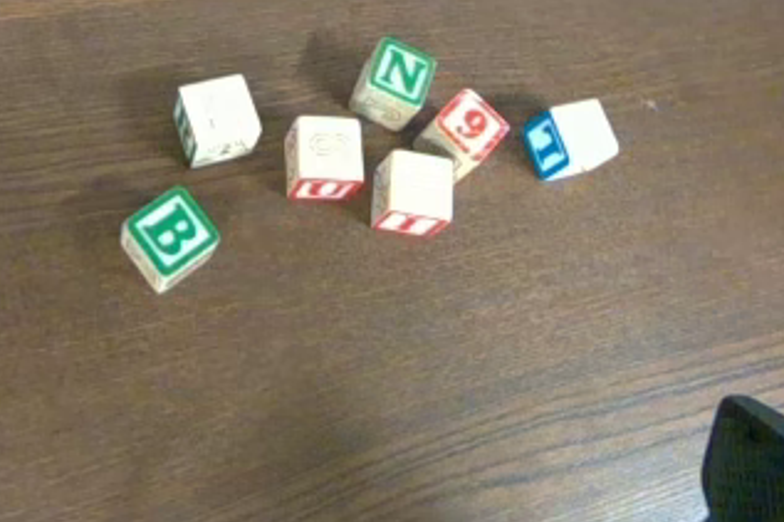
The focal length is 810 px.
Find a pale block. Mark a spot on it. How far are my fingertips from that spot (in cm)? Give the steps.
Where the fingertips would meet: pixel (310, 448), depth ≈ 9.5 cm
Pale block: pixel (213, 119), depth ≈ 35.8 cm
Ahead = object depth - fingertip depth = 35.8 - 9.5 = 26.3 cm
Right of the fingertips ≈ -4.5 cm
Down from the fingertips ≈ -5.3 cm
Total distance = sqrt(ahead^2 + right^2 + down^2) = sqrt(26.3^2 + (-4.5)^2 + (-5.3)^2) = 27.2 cm
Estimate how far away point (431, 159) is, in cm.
37.9
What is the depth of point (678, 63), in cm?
48.7
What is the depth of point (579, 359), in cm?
39.6
